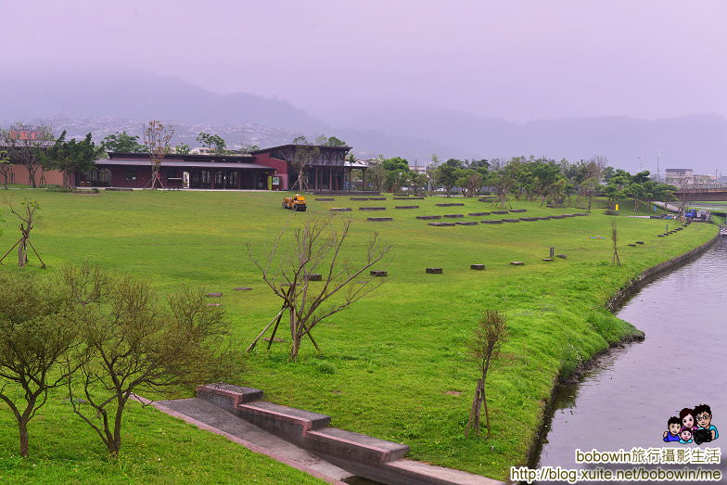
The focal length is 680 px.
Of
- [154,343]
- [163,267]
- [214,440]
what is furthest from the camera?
[163,267]

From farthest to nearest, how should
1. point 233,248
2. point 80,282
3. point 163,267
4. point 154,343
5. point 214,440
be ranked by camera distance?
point 233,248, point 163,267, point 80,282, point 214,440, point 154,343

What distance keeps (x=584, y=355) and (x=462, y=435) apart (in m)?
15.0

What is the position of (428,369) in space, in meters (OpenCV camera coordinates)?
(2.58, 5.02, 26.95)

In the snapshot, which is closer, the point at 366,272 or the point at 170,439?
the point at 170,439

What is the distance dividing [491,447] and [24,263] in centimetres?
3461

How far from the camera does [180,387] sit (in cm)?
2439

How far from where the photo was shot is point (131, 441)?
17750 millimetres

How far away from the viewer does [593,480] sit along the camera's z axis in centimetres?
2066

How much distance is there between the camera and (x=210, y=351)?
2080 centimetres

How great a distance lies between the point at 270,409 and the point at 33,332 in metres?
9.24

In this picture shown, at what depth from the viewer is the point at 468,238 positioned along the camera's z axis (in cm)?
7475

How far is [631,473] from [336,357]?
11.8 m

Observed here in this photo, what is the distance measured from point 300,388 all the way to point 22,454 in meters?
10.4

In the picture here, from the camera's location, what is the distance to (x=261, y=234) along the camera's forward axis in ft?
221

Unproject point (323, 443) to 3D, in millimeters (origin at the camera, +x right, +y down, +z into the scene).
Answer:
(-1207, 6022, 20406)

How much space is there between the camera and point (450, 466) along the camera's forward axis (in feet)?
62.6

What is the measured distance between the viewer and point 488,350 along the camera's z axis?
21.6 m

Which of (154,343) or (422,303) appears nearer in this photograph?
(154,343)

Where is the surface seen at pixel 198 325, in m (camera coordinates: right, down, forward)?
(-5.31, 2.66, 21.98)

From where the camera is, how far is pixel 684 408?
86.5ft

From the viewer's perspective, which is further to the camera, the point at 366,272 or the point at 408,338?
the point at 366,272

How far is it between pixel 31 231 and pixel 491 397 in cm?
4974
